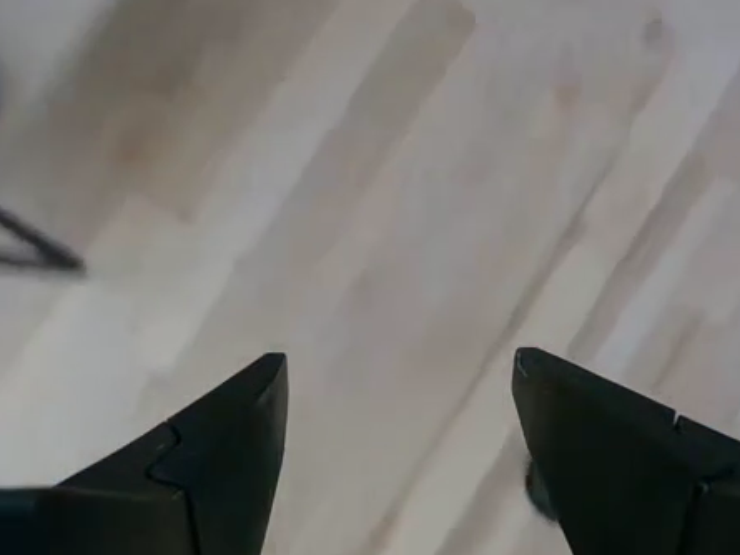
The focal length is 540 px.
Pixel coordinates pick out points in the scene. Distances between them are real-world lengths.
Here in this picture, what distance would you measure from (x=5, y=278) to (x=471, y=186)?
0.344 m

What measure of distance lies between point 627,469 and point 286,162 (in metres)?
0.351

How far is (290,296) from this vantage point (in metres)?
0.390

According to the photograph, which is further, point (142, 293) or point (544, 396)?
point (142, 293)

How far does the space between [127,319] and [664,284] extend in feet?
1.309

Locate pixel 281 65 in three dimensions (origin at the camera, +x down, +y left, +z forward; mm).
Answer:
(-156, 65, 392)

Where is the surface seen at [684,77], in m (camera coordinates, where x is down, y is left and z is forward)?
(-0.153, -0.240, 0.417)

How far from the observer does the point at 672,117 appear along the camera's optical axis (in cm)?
41.6

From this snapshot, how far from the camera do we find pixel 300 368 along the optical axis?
0.390 meters

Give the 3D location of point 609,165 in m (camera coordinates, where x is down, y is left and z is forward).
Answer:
(-0.085, -0.180, 0.411)

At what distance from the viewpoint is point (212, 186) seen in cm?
38.7

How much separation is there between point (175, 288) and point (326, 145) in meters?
0.152

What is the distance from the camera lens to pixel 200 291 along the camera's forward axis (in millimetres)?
385

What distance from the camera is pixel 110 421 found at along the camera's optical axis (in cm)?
37.8

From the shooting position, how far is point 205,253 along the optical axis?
385 mm

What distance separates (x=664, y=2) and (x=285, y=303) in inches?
14.52

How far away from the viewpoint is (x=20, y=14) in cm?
37.4

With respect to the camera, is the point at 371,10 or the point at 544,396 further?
the point at 371,10

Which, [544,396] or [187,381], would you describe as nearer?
[544,396]

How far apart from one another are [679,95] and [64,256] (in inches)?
18.68

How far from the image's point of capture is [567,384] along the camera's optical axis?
8.7 centimetres
